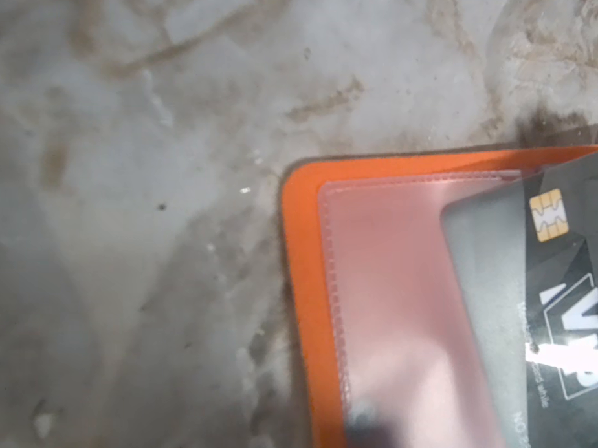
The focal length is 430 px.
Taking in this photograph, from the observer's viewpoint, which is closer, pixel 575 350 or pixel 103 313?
pixel 103 313

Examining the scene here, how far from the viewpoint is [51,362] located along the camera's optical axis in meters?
0.077

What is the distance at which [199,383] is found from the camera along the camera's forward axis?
3.32 inches

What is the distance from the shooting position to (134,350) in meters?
0.081

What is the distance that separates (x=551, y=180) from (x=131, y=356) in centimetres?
9.8

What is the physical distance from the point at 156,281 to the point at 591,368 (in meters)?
0.105

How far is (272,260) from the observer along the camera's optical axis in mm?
89

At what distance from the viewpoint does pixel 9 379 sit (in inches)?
2.98

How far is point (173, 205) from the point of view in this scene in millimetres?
83

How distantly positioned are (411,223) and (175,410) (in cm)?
5.7

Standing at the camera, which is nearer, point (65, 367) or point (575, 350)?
point (65, 367)

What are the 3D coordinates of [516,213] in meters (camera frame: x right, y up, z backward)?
(0.055, 0.003, -0.100)

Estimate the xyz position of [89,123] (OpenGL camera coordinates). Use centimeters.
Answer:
(-3.1, 1.4, -7.9)

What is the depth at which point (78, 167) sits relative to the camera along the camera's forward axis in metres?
0.079

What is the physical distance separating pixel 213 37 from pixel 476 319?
0.079 m

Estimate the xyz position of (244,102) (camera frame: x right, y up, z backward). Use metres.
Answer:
(-0.009, 0.021, -0.087)

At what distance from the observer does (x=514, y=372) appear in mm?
101

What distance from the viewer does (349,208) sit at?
0.091 metres

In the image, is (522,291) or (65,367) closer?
(65,367)
